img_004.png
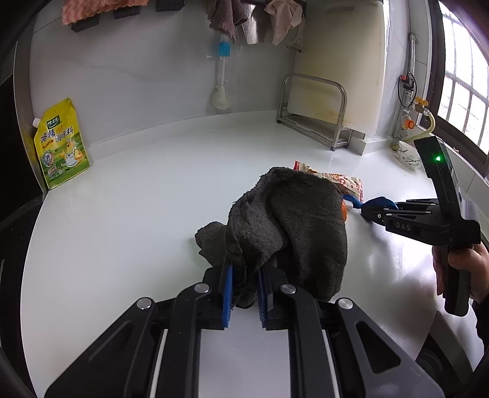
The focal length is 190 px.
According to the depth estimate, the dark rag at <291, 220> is 4 inches from the camera.
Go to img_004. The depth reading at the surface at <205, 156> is 13 inches.
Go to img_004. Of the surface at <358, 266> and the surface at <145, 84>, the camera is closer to the surface at <358, 266>.
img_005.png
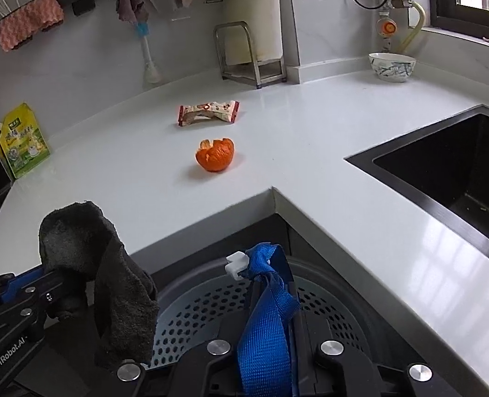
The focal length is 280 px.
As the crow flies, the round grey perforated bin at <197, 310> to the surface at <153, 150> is 10 inches.
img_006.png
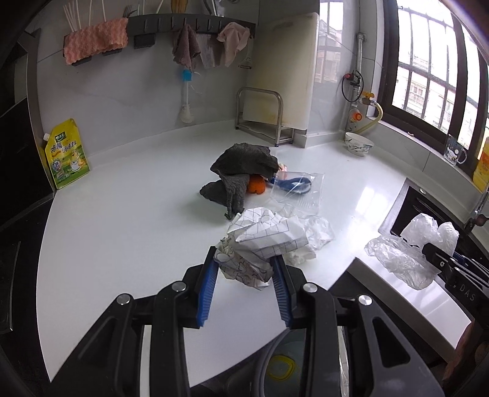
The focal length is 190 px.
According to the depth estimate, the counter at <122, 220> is 11 inches from the camera.
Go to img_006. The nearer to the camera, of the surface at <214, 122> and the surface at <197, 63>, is the surface at <197, 63>.
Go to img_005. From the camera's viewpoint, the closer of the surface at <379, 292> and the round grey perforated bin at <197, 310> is the surface at <379, 292>.
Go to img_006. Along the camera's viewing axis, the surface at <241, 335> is 6 inches out.
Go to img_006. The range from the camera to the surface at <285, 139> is 22 inches.
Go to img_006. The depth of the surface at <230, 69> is 20 inches.
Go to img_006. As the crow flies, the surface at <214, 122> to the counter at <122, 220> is 19 inches.
